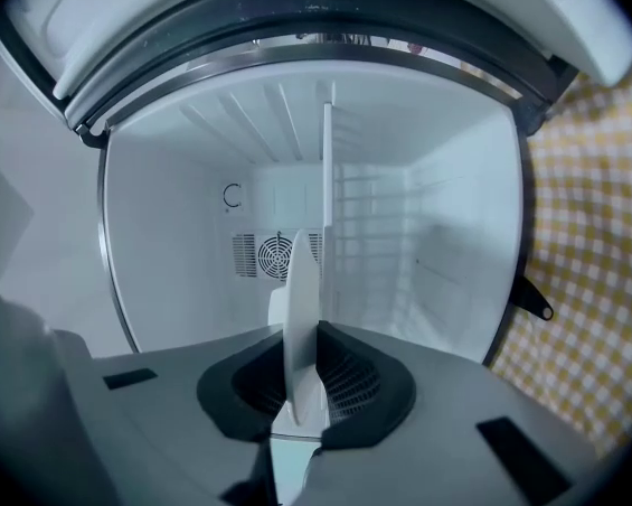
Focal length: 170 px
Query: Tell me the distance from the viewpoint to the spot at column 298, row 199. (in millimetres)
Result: 295 millimetres.
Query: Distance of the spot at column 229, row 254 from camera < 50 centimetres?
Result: Yes.
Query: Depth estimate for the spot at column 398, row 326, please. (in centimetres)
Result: 32.8 centimetres.
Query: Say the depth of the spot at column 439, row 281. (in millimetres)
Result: 218 millimetres.
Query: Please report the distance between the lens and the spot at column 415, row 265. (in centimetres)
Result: 28.4 centimetres.
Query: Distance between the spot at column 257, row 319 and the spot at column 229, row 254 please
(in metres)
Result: 0.155 metres.
